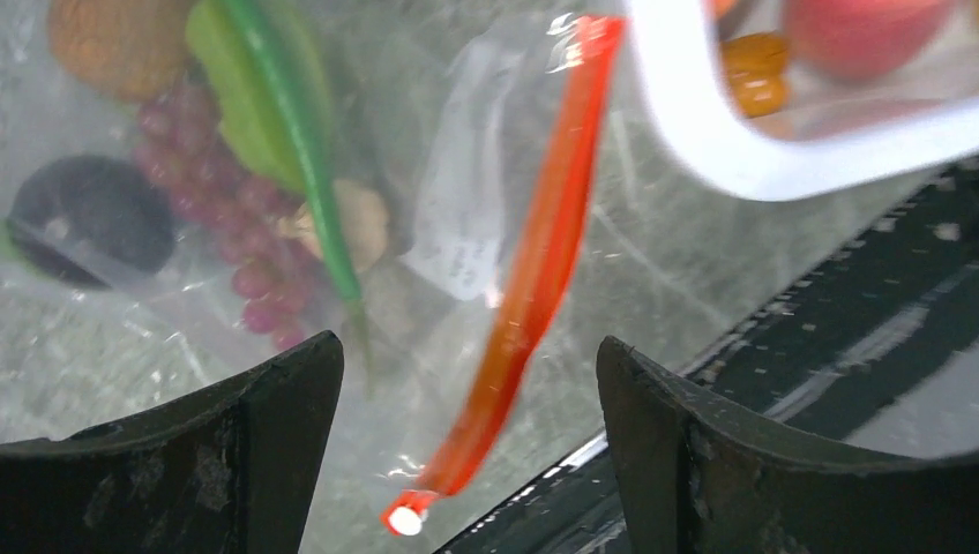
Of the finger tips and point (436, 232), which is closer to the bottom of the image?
The finger tips
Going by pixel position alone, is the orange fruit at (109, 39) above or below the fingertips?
Above
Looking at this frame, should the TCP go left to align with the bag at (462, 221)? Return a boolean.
True
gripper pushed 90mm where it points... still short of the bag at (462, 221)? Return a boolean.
True
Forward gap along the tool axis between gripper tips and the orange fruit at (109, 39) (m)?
Around 0.176m
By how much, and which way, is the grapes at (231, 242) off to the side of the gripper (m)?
Left: 0.144m
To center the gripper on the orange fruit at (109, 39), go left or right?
Left
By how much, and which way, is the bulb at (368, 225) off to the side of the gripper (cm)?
Left: 6.4cm
